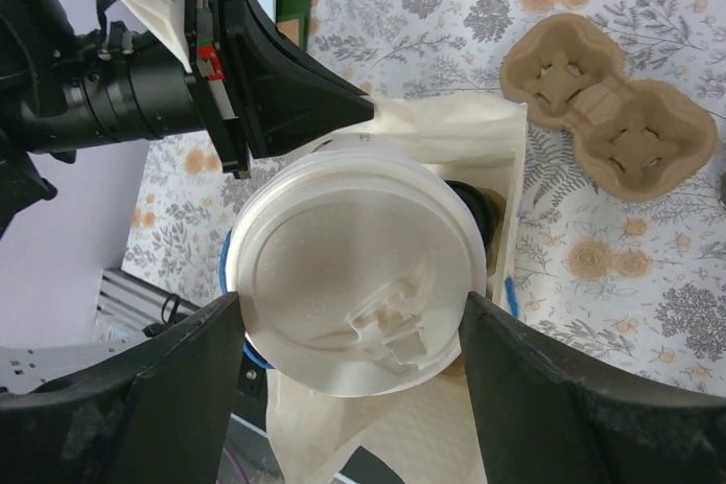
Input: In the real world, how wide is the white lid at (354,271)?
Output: 8.2 centimetres.
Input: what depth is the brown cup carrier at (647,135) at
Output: 46.3 centimetres.
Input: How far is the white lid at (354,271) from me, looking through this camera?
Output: 14.2 centimetres.
